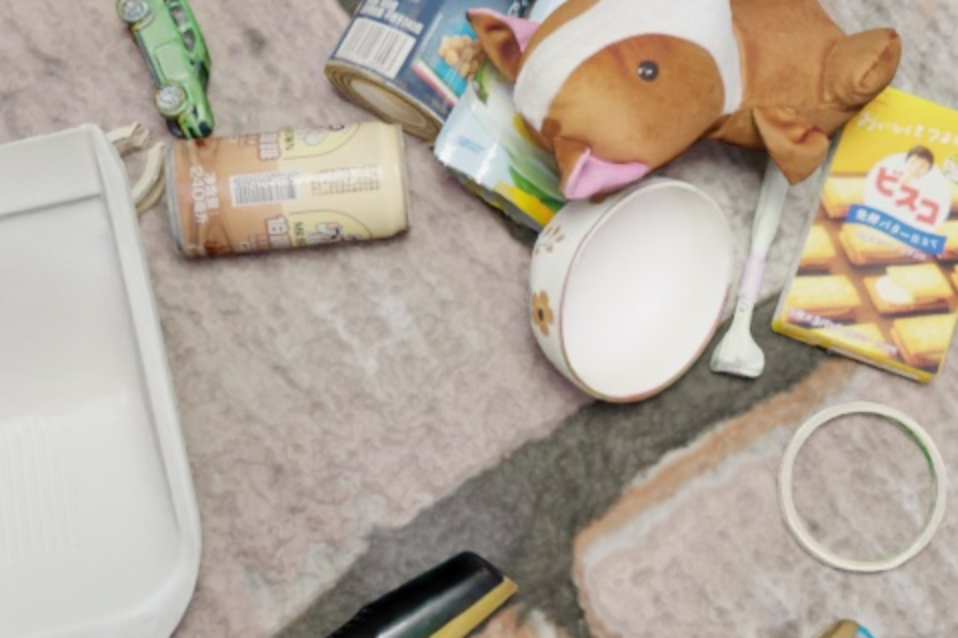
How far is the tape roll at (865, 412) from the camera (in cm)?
93.2
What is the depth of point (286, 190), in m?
0.88
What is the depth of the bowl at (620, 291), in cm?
90.7
